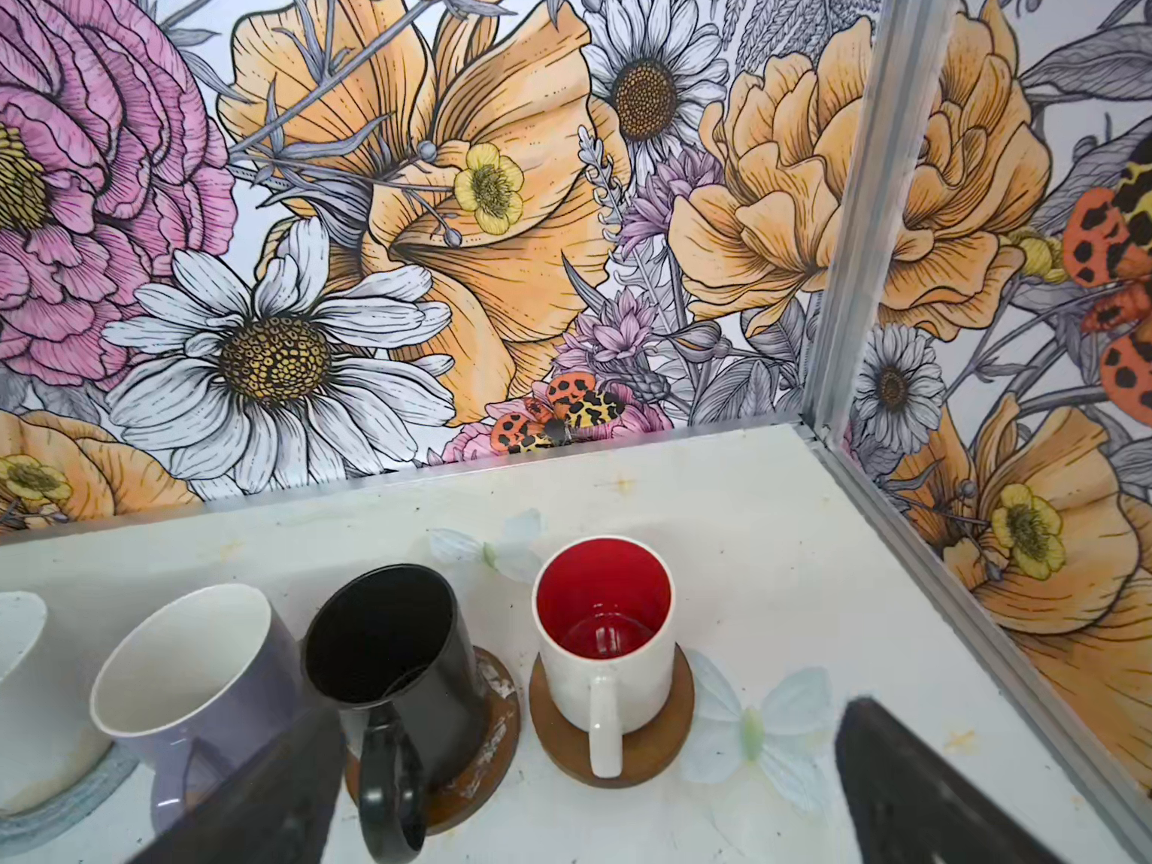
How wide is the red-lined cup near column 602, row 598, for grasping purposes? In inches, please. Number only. 2.9
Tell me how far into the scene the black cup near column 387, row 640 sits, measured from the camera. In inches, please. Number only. 12.8
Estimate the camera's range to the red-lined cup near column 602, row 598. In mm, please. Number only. 355
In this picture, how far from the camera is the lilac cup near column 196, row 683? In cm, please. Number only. 33.1
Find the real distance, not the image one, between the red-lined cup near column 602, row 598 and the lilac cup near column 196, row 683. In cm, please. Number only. 27.2
